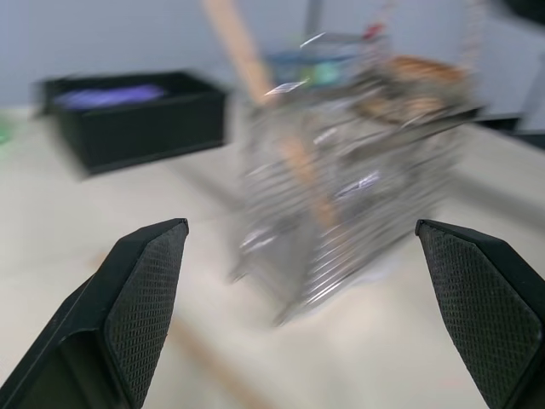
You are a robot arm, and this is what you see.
The spot at pixel (493, 310) and the spot at pixel (326, 201): which of them is farther from the lens? Reply in plain English.
In this photo, of the spot at pixel (493, 310) and the spot at pixel (326, 201), the more distant one is the spot at pixel (326, 201).
Compare the spot at pixel (124, 163) with the spot at pixel (136, 357): which one is closer to the camera? Reply in plain English.
Looking at the spot at pixel (124, 163) and the spot at pixel (136, 357), what sits nearer the lens is the spot at pixel (136, 357).
Less than 0.17 metres from the camera: is that where the spot at pixel (519, 265) is?
Yes
